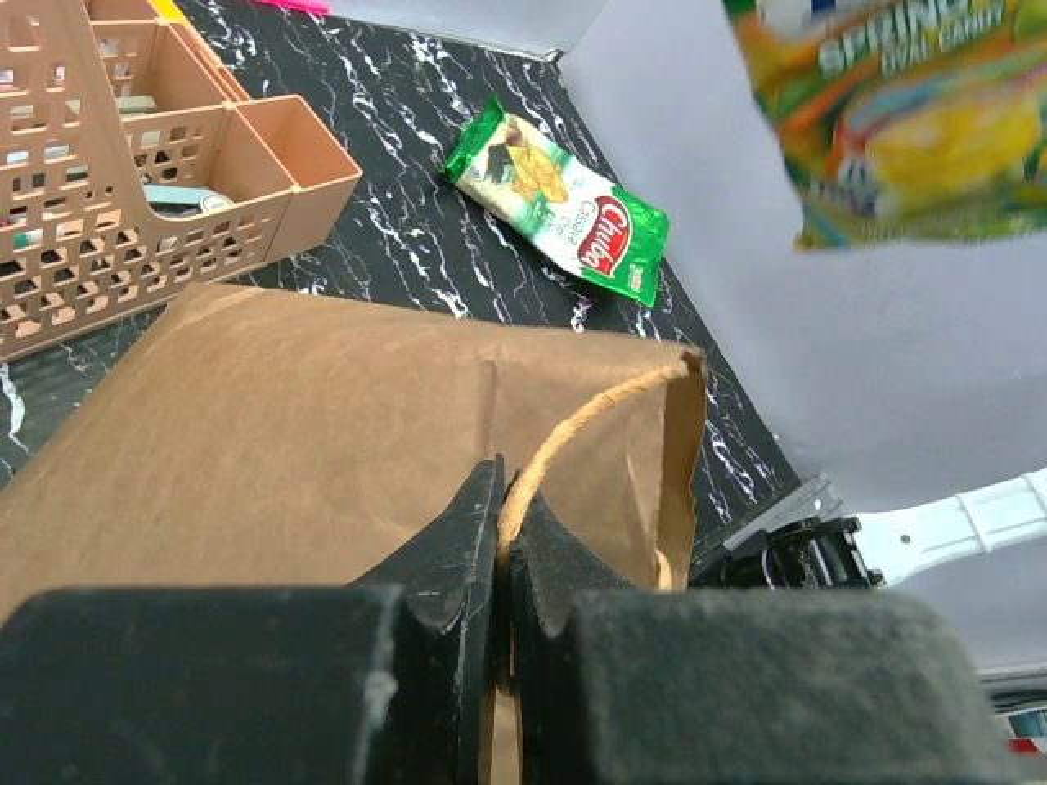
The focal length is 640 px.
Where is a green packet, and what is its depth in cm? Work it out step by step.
Location: (594, 229)
Edges: (462, 138), (658, 272)
Size in pixels = √((658 − 462)² + (272 − 138)²) = 237 px
Real size ≈ 27.7 cm
Depth = focal length × real size / size in pixels = 640 × 27.7 / 237 = 74.8 cm
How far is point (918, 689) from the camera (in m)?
0.030
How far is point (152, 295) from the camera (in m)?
0.435
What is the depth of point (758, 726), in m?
0.029
